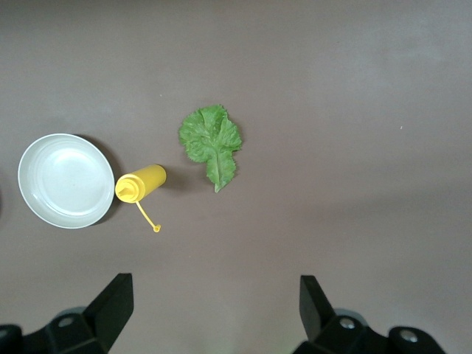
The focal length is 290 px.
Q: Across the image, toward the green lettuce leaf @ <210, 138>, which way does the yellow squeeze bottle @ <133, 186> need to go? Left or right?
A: Right
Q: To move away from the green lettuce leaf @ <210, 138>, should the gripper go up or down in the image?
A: Down
